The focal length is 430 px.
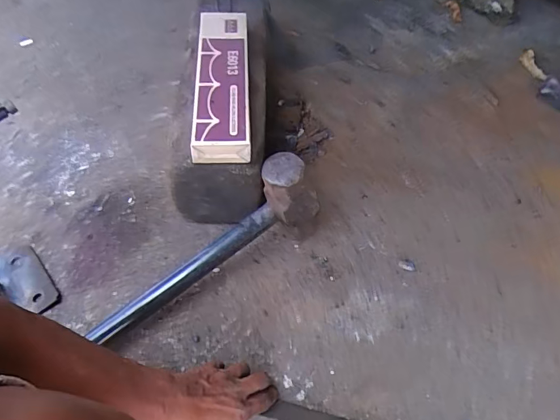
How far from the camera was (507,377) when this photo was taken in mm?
608

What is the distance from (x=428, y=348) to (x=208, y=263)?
1.113 feet

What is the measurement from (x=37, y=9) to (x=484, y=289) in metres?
1.191

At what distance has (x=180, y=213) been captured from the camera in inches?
28.66

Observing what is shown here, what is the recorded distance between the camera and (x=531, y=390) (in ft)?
1.960

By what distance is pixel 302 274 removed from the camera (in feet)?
2.245

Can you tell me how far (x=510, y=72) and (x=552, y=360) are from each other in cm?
68.9

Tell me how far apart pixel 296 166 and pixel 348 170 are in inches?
9.80

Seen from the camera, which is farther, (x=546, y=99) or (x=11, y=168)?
(x=546, y=99)

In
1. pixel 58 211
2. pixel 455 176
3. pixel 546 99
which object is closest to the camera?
pixel 58 211

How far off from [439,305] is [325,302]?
175 millimetres

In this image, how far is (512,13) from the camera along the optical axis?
3.767 feet

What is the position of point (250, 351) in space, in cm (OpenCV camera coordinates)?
(-4.3, 19.9, 60.4)

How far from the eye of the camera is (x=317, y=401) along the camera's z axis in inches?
22.44

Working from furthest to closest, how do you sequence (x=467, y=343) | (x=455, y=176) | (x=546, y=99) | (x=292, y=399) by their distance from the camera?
1. (x=546, y=99)
2. (x=455, y=176)
3. (x=467, y=343)
4. (x=292, y=399)

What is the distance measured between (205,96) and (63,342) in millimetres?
384

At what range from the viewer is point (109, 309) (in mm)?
648

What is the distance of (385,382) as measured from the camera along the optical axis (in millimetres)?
596

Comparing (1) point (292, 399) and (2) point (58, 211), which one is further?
(2) point (58, 211)

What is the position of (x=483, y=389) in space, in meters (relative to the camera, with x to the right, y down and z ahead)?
(0.275, 0.244, 0.597)

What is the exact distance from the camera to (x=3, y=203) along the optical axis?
73.2 cm

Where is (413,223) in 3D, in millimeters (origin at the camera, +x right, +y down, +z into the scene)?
(230, 24, 756)

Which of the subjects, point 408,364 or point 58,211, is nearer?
point 408,364
